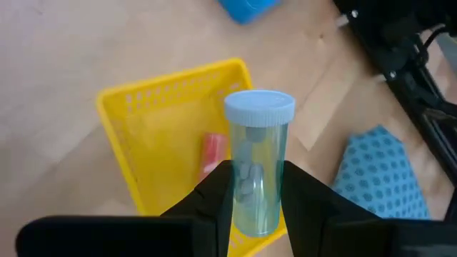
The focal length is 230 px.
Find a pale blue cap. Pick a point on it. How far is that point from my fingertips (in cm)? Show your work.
Where the fingertips would meet: at (251, 171), depth: about 11.0 cm
Pale blue cap: at (258, 108), depth: about 7.6 cm
Forward = object depth - fingertip depth = 7.6 - 11.0 = -3.4 cm
Right of the fingertips: about -0.1 cm
Down from the fingertips: about -2.7 cm
Total distance = sqrt(forward^2 + right^2 + down^2) = sqrt((-3.4)^2 + (-0.1)^2 + (-2.7)^2) = 4.3 cm
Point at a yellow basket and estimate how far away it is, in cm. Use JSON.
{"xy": [159, 111], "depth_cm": 22.6}
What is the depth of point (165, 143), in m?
0.23
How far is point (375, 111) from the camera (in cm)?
37.7
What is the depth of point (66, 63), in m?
0.19
